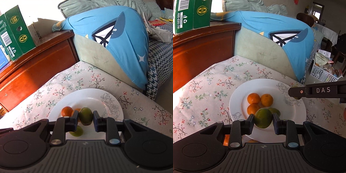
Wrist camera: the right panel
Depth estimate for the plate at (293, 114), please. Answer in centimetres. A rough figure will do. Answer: About 25 centimetres
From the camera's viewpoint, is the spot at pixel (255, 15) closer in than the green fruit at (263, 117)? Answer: No
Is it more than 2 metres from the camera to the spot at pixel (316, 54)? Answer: No
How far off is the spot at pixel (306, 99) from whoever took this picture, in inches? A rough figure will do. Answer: About 12 inches
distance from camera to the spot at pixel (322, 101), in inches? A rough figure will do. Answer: About 12 inches
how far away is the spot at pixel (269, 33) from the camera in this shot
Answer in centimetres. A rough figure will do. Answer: About 32 centimetres
